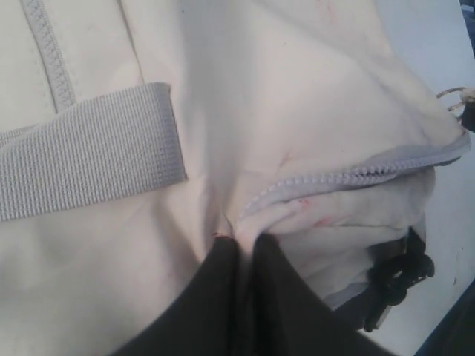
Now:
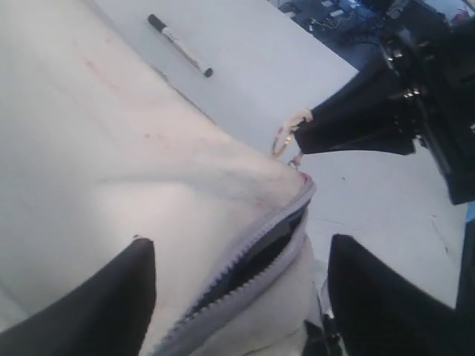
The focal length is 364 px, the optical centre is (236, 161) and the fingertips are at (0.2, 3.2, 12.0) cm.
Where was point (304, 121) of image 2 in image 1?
[474, 101]
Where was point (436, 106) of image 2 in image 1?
out of view
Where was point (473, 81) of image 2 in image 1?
out of view
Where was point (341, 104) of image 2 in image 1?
out of view
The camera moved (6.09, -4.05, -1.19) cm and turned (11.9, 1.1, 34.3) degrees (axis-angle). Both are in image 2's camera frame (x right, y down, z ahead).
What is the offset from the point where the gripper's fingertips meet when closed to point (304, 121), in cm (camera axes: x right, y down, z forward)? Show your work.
Same point in image 1: (474, 101)
Lens distortion: small
Without the rotation = (474, 101) rotated by (-11.9, -1.1, -34.3) degrees = (404, 59)
Parallax in x = 404 - 304 = 100 px
Pixels from centre = 404 - 236 = 168 px
Depth = (focal length * move right - pixels from centre * move ahead) / parallax = (364 * 6.09 - 168 * (-1.19)) / 100 = (2216.76 - (-199.92)) / 100 = 2416.68 / 100 = 24.2 cm
Right of the camera = (x - centre x) * depth / focal length = (304 - 236) * 24.2 / 364 = 4.5 cm
Down from the camera = (y - centre y) * depth / focal length = (121 - 161) * 24.2 / 364 = -2.7 cm
Offset = (right, down, depth) - fingertips = (4.5, -2.7, 24.2) - (0.2, 3.2, 12.0) = (4.3, -5.9, 12.2) cm
Between the fingers? no
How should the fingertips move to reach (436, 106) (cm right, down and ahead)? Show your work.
Same point in image 1: out of view, so can't triangulate
Depth ≈ 19.7 cm
Right of the camera = (x - centre x) * depth / focal length = (436 - 236) * 19.7 / 364 = 10.8 cm
Down from the camera = (y - centre y) * depth / focal length = (106 - 161) * 19.7 / 364 = -3.0 cm
Offset = (right, down, depth) - fingertips = (10.8, -3.0, 19.7) - (0.2, 3.2, 12.0) = (10.6, -6.2, 7.7) cm
Between the fingers? no
